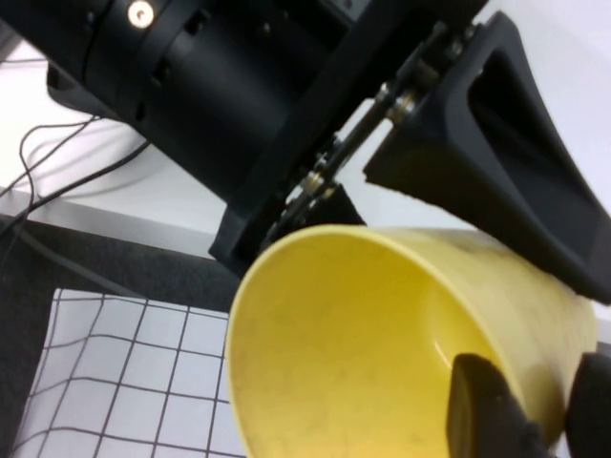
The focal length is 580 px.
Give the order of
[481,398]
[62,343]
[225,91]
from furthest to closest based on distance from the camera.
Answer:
[62,343], [225,91], [481,398]

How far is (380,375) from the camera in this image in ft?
0.562

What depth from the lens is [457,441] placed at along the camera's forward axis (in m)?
0.100

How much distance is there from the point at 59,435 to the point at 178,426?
0.245 ft

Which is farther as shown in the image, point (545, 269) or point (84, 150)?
point (84, 150)

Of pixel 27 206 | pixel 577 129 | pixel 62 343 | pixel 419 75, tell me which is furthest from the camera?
pixel 577 129

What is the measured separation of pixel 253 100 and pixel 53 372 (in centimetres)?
31.9

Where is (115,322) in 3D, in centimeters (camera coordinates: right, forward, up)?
(-14.0, 44.5, -6.7)

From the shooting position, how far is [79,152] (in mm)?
554

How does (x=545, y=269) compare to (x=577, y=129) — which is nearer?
(x=545, y=269)

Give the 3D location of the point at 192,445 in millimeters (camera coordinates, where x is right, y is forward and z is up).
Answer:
(-70, 389, -141)

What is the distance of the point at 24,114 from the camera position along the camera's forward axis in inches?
22.98

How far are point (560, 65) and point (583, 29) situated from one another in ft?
0.210

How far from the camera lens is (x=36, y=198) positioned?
20.30 inches

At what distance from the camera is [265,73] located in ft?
0.544

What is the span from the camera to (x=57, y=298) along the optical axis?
45.1cm

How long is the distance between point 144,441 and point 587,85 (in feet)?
2.087

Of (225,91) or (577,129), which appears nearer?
(225,91)

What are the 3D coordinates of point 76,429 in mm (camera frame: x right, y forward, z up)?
(-143, 378, -127)

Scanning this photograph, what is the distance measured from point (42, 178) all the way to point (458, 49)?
47.5cm

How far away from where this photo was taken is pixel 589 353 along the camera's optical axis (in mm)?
112

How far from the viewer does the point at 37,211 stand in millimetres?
518

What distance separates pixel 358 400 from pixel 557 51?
2.308ft
